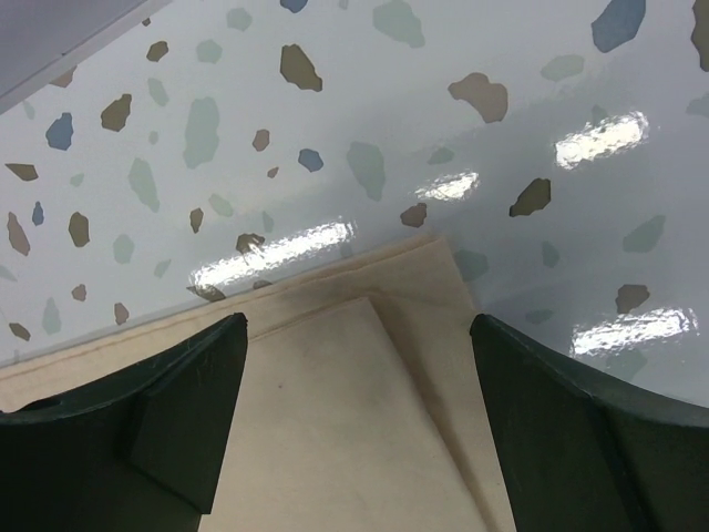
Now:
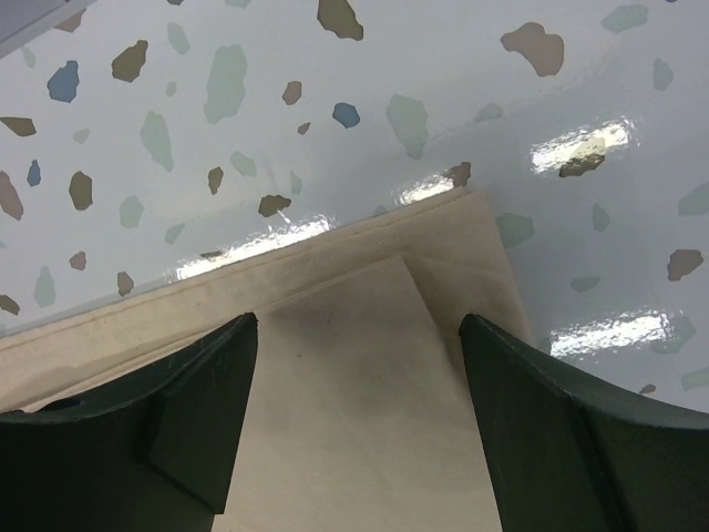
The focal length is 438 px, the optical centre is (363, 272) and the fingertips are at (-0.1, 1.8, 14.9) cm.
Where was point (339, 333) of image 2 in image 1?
[315, 367]
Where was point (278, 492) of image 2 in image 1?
[265, 510]
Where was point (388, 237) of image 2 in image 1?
[356, 280]
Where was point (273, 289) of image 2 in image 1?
[255, 325]
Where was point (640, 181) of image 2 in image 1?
[586, 219]
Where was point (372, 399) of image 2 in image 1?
[349, 427]
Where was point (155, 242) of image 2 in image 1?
[146, 275]
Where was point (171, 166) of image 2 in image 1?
[156, 207]
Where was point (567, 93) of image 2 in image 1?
[512, 136]
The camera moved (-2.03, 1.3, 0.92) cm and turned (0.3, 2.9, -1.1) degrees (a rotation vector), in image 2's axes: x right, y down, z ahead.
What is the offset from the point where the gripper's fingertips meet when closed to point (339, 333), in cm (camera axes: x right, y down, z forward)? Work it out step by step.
Same point in image 1: (315, 367)
Lens distortion: small
With the camera's turn undone = (315, 367) rotated by (-0.3, -2.9, 1.1) degrees = (290, 369)
Parallax in x = 290 - 339 = -49 px
Pixels from centre = 290 - 363 = -73 px
Depth = (focal length * move right - pixels from centre * move ahead) / parallax = (438 * (-2.03) - (-73) * 0.92) / (-49) = (-889.14 - (-67.16)) / (-49) = -821.98 / (-49) = 16.8 cm
Right of the camera = (x - centre x) * depth / focal length = (339 - 363) * 16.8 / 438 = -0.9 cm
Down from the camera = (y - centre y) * depth / focal length = (333 - 272) * 16.8 / 438 = 2.3 cm
From the fingertips = (right, down, depth) - fingertips = (-0.9, 2.3, 16.8) - (-0.1, 1.8, 14.9) = (-0.8, 0.5, 1.9) cm
Between the fingers? maybe
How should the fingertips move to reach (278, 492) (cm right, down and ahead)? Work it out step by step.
Same point in image 1: (265, 510)
Lens distortion: small
With the camera's turn undone = (265, 510) rotated by (-0.3, -2.9, 1.1) degrees = (236, 514)
Parallax in x = 236 - 278 = -42 px
Pixels from centre = 236 - 363 = -127 px
Depth = (focal length * move right - pixels from centre * move ahead) / parallax = (438 * (-2.03) - (-127) * 0.92) / (-42) = (-889.14 - (-116.84)) / (-42) = -772.3 / (-42) = 18.4 cm
Right of the camera = (x - centre x) * depth / focal length = (278 - 363) * 18.4 / 438 = -3.6 cm
Down from the camera = (y - centre y) * depth / focal length = (492 - 272) * 18.4 / 438 = 9.2 cm
From the fingertips = (right, down, depth) - fingertips = (-3.6, 9.2, 18.4) - (-0.1, 1.8, 14.9) = (-3.5, 7.4, 3.5) cm
Between the fingers? no
